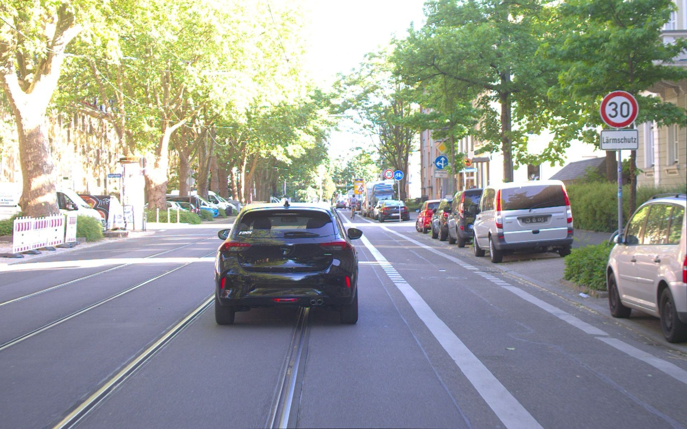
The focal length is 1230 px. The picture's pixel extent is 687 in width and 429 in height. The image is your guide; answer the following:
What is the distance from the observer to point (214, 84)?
75.1 metres

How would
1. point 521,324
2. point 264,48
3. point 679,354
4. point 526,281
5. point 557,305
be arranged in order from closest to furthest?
1. point 679,354
2. point 521,324
3. point 557,305
4. point 526,281
5. point 264,48

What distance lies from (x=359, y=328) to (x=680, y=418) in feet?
18.7

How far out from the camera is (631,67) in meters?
19.6

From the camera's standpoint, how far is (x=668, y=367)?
1175cm

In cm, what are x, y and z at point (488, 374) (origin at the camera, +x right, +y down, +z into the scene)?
(131, 146, 1091)

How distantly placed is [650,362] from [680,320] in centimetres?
178

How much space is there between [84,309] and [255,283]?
4693mm

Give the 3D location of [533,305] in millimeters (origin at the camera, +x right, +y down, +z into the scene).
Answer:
(2864, 1408, 18286)

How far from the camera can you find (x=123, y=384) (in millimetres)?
10024

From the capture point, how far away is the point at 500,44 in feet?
108

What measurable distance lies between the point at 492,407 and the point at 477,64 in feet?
89.2

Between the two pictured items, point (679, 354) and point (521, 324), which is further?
point (521, 324)

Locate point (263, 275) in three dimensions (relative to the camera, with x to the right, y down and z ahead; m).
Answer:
(-0.87, 0.73, 13.76)

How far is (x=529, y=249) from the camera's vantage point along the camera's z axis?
28.4 metres

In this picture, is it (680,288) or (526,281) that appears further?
(526,281)

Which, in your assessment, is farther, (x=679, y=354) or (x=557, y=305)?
(x=557, y=305)

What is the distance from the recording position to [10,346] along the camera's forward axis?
13.1m

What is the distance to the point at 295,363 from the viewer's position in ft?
37.4

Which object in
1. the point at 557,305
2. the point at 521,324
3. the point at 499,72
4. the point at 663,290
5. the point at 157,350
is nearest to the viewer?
the point at 157,350

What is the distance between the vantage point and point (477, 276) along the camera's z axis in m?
24.7

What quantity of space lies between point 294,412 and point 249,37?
220ft

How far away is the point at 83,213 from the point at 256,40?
31.4m
